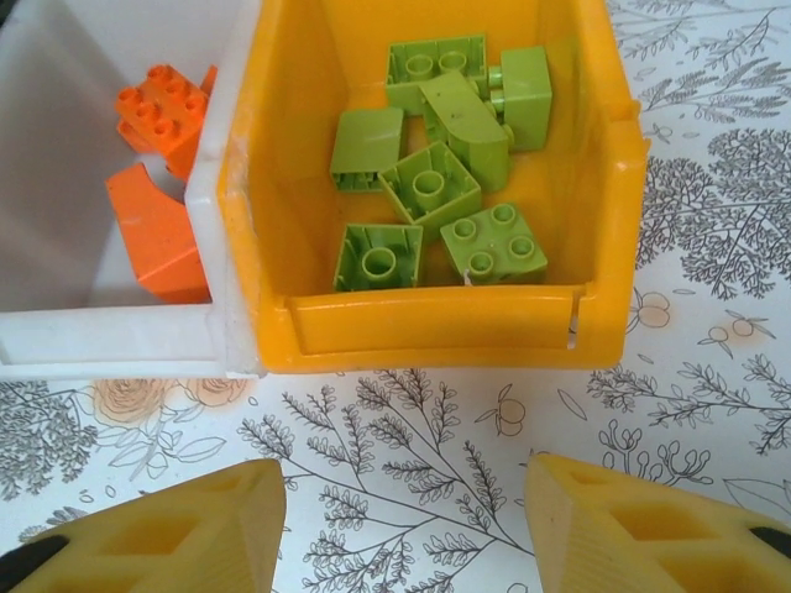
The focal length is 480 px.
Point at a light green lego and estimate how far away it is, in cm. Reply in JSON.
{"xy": [429, 188], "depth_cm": 20.3}
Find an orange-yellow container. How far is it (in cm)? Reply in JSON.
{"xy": [317, 64], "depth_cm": 21.2}
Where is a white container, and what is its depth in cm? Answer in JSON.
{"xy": [78, 320], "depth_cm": 17.4}
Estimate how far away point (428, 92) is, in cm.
20.7
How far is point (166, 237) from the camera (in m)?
0.20
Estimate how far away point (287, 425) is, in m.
0.19
